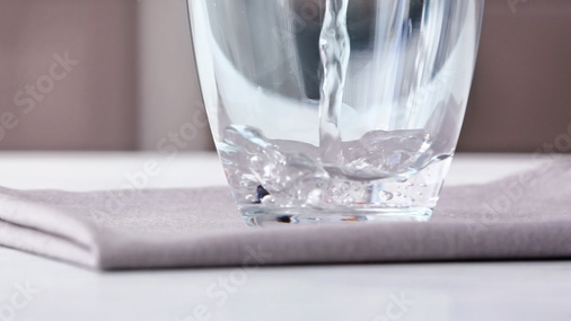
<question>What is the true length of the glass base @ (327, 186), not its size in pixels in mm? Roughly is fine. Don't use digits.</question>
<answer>sixty-two millimetres</answer>
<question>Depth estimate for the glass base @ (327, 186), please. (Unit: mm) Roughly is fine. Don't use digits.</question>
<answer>six hundred seventeen millimetres</answer>
